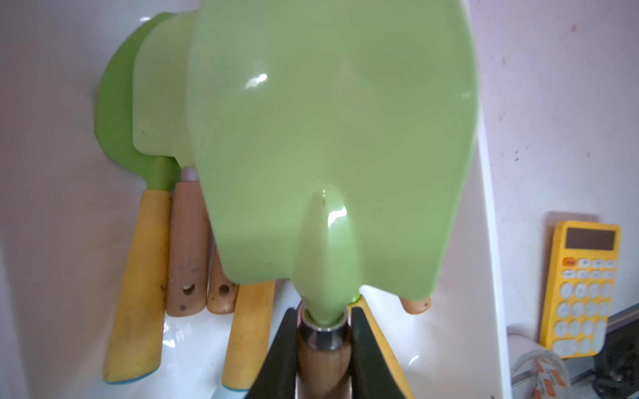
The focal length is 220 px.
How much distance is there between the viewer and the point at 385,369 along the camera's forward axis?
63 millimetres

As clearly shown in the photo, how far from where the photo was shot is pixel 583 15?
0.827ft

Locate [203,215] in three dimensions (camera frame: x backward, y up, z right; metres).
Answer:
(-0.146, -0.012, -0.077)

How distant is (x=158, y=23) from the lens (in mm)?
145

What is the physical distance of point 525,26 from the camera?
234 millimetres

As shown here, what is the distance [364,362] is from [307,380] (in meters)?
0.023

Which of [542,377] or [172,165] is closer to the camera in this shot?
[172,165]

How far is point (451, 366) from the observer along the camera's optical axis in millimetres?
176

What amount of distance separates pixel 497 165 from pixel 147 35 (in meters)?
0.313

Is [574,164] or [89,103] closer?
[89,103]

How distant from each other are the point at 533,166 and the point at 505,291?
0.128 metres

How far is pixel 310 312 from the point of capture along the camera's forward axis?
0.074 meters

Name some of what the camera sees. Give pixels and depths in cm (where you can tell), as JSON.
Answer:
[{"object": "box", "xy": [52, 173]}, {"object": "light green shovel", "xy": [328, 138], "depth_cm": 5.3}]

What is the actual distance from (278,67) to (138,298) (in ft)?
0.486

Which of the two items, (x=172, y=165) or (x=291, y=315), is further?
(x=172, y=165)

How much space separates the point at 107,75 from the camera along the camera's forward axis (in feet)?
0.453

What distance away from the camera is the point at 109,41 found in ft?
0.478

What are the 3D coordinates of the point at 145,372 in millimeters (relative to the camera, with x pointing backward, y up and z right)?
(-122, -90, -96)
